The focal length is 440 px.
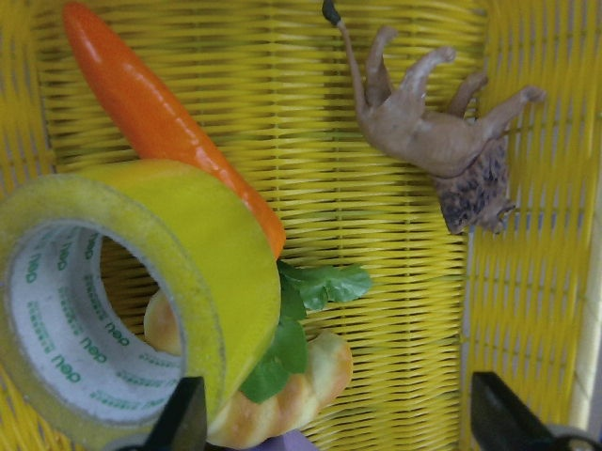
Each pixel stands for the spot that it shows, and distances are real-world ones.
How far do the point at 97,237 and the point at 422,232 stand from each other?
0.569 feet

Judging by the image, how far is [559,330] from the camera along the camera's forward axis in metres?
0.226

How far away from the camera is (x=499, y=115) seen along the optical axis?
0.209 m

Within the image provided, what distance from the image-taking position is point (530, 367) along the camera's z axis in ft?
0.805

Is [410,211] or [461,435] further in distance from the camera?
[461,435]

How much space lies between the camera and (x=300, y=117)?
0.726ft

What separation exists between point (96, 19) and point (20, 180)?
78mm

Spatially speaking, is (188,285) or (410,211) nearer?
(188,285)

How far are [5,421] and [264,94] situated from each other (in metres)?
0.186

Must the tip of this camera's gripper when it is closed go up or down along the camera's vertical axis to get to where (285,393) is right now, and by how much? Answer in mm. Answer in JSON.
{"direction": "down", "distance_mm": 29}

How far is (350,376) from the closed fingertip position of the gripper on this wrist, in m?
0.094

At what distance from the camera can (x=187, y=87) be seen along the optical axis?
206 mm

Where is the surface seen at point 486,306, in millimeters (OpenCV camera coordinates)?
(111, 49, 264)

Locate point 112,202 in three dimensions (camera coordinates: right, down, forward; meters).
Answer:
(-0.061, -0.007, 0.141)

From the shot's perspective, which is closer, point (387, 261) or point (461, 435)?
point (387, 261)

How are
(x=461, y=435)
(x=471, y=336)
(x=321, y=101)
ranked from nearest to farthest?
(x=321, y=101), (x=471, y=336), (x=461, y=435)

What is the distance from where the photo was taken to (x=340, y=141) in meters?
0.230

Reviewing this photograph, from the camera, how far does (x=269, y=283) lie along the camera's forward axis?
0.179m

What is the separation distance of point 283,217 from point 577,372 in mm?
170

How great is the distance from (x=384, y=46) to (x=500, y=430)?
16.1cm

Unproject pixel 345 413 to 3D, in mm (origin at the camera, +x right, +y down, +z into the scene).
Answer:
(28, 122, 283)

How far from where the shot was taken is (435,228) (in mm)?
256

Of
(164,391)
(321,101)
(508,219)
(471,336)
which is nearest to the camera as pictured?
(164,391)

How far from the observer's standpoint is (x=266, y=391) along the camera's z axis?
210 mm

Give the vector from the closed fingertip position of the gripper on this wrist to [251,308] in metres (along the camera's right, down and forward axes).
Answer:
(-0.031, -0.026, 0.005)

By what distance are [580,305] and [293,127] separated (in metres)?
0.167

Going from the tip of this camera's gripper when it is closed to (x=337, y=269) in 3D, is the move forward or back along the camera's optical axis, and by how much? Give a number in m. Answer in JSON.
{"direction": "forward", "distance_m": 0.083}
